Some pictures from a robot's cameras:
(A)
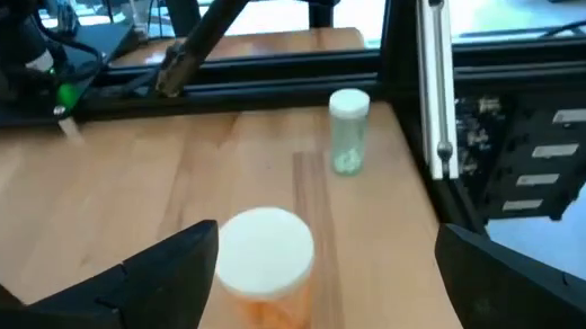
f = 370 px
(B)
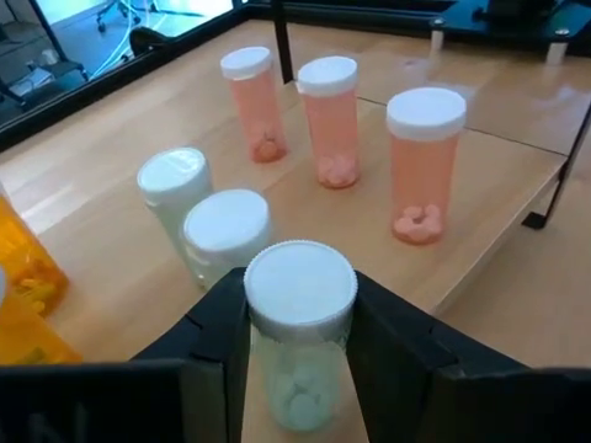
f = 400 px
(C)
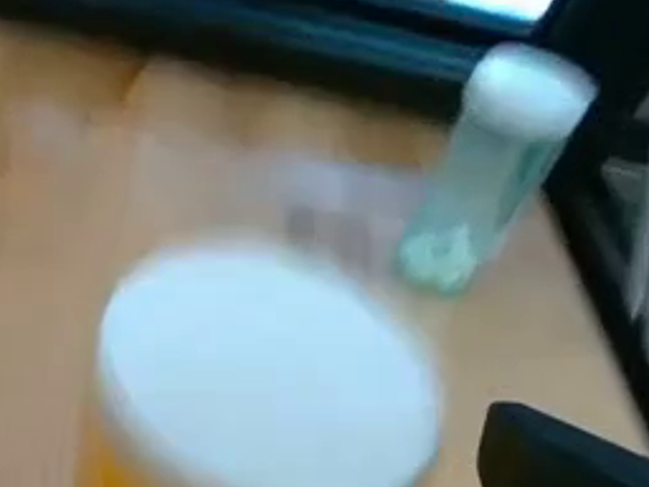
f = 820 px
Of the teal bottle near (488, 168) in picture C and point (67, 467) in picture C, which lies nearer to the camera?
Point (67, 467) in picture C
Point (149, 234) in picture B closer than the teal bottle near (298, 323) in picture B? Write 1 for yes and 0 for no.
0
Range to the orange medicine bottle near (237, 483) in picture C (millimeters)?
About 90 mm
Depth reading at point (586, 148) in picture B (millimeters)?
About 278 mm
